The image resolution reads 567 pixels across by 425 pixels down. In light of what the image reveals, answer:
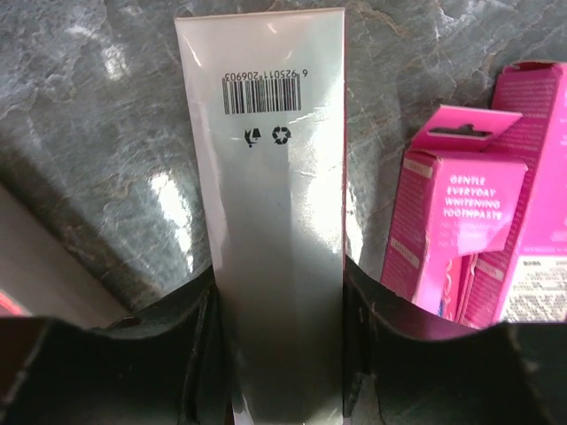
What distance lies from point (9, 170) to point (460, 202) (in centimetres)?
17.8

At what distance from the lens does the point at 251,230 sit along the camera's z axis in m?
0.090

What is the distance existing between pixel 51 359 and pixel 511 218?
15.2 cm

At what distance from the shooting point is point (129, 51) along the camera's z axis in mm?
131

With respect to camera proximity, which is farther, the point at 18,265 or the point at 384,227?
the point at 384,227

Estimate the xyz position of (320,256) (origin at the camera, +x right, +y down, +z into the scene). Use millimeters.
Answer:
(8, 11, 94)

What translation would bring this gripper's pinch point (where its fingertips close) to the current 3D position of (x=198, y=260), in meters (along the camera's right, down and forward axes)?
(-0.039, 0.003, 0.010)

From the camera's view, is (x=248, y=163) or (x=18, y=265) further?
(x=18, y=265)

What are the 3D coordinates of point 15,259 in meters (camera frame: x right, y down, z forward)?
(-0.094, 0.016, 0.118)

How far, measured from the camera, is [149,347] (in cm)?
5.3

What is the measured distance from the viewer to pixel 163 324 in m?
0.073

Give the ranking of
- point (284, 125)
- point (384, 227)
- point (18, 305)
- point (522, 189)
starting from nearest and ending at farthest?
point (284, 125), point (18, 305), point (522, 189), point (384, 227)

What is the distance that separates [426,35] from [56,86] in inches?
5.89

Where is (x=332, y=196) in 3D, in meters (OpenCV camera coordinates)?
(0.011, -0.005, 0.089)

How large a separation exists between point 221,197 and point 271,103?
0.026 m

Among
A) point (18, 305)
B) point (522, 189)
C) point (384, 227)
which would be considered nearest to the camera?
point (18, 305)

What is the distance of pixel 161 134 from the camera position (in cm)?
14.2

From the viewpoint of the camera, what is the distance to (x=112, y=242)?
15.1 cm

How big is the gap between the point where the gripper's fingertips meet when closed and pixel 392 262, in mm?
53

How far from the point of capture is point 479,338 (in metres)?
0.039

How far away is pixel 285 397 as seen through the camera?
0.105 m

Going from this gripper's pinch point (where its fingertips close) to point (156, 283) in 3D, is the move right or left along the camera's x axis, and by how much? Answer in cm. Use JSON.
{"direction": "left", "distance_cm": 5.9}

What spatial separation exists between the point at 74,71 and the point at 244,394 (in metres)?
0.132

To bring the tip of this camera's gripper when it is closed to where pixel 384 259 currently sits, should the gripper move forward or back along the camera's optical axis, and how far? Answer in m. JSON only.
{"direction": "forward", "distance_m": 0.022}

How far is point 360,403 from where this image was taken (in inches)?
3.44

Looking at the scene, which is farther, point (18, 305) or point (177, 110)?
point (177, 110)

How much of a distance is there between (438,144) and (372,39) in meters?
0.052
